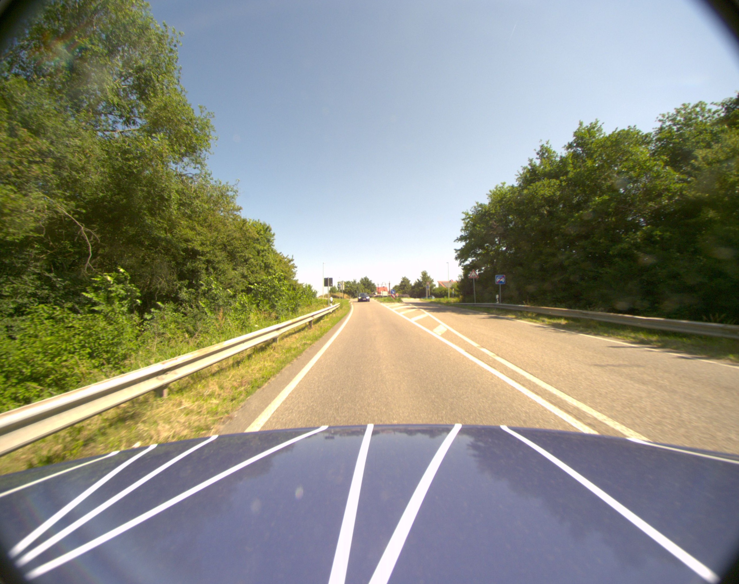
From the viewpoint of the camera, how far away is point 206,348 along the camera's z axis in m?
9.06

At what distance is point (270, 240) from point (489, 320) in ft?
64.1

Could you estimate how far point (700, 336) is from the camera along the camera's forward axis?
622 centimetres

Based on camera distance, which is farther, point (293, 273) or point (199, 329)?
point (293, 273)

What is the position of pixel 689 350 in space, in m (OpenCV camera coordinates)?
(8.02, 1.39, 6.53)

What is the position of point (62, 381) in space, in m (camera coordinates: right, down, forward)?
(-6.06, 1.69, 5.11)

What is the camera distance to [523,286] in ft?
69.7

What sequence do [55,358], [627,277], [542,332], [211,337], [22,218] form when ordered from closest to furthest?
[55,358]
[22,218]
[542,332]
[211,337]
[627,277]

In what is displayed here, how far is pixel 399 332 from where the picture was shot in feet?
34.2

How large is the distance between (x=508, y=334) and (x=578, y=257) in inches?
423

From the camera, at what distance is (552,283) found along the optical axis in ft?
58.4

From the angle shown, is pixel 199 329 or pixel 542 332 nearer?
pixel 542 332

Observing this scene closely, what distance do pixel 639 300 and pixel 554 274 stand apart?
5.83m

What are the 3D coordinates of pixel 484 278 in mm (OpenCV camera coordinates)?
(15959, -2353, 36487)

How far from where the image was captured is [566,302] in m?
16.3

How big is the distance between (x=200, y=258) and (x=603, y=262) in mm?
22692

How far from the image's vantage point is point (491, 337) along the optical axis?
885 centimetres

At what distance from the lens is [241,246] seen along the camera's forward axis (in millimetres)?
17381

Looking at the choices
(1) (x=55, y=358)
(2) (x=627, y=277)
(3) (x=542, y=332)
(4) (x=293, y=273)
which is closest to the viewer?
(1) (x=55, y=358)

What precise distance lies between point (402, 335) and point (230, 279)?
13294 mm

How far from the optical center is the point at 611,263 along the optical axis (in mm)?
14032

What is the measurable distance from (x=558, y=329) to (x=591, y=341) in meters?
2.41

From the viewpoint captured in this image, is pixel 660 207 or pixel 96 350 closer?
pixel 96 350
